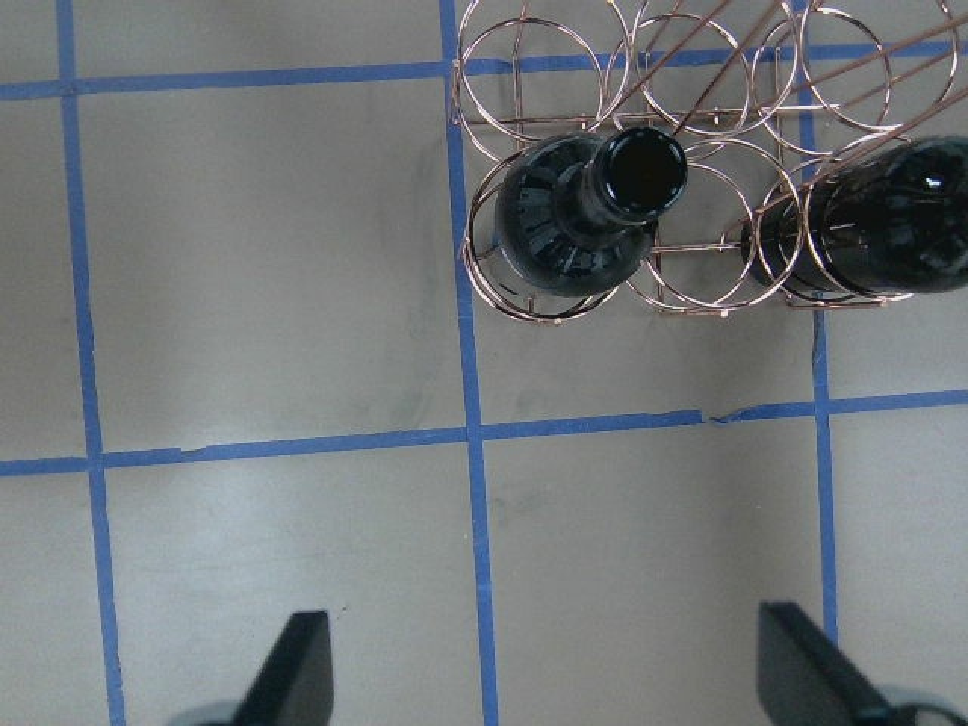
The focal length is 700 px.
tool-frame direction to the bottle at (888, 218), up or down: up
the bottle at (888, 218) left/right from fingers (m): 0.163 to the right
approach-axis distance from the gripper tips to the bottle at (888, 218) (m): 0.155
